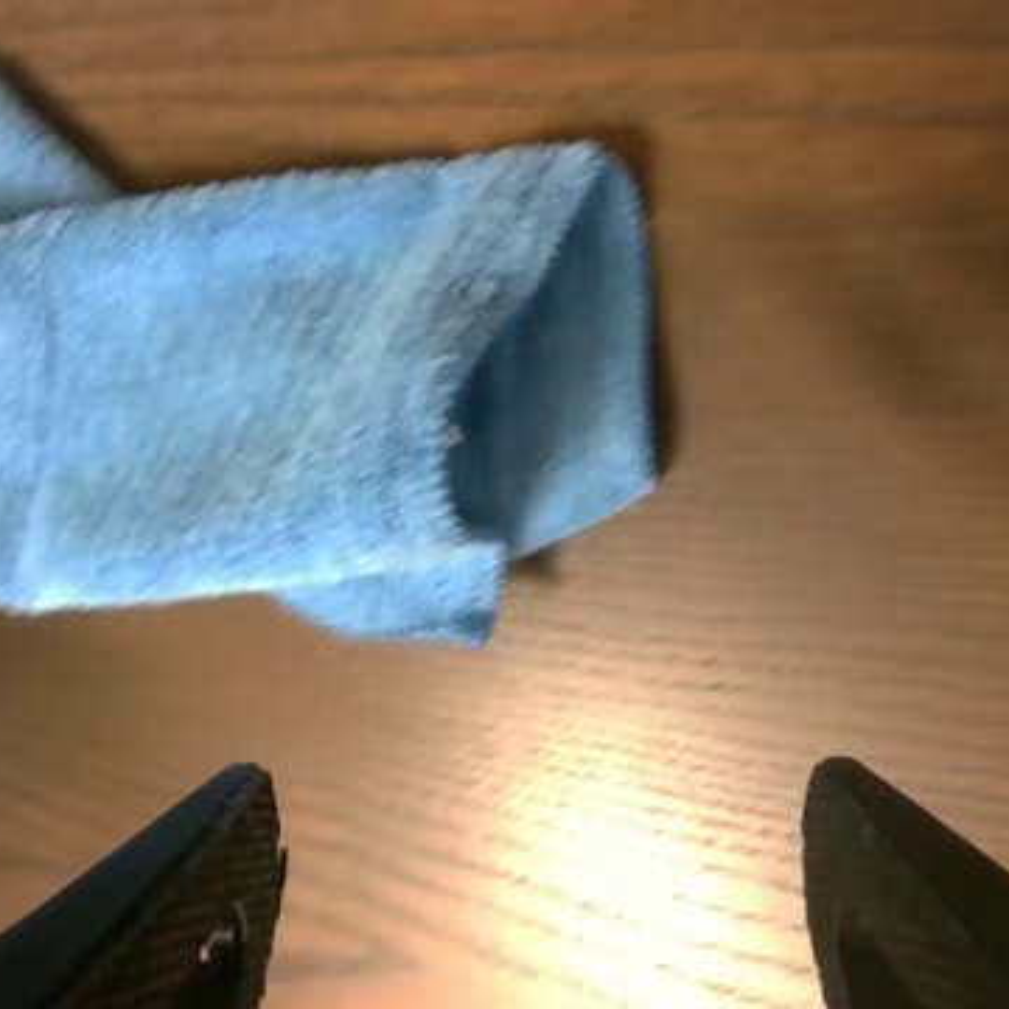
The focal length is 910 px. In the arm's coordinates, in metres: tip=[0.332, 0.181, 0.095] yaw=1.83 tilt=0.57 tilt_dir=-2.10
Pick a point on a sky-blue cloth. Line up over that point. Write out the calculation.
Sky-blue cloth: pixel (278, 382)
Going straight down, the gripper lands at: (741, 648)
Offset right in the image ≈ -0.105 m
Offset up in the image ≈ 0.058 m
Image right, in the arm's axes = (cos(yaw), sin(yaw)) = (cos(1.83), sin(1.83)) = (-0.256, 0.967)
Image up, in the arm's axes = (-sin(yaw), cos(yaw)) = (-0.967, -0.256)
Move = offset right · image right + offset up · image up = -0.105 · (-0.256, 0.967) + 0.058 · (-0.967, -0.256) = (-0.029, -0.116) m
Target = tip + move = (0.332, 0.181) + (-0.029, -0.116) = (0.303, 0.065) m
Distance to move = √((-0.029)² + (-0.116)²) = 0.120 m
Lined up before moving (within 0.02 m)? 0.120 ≥ 0.02, so no
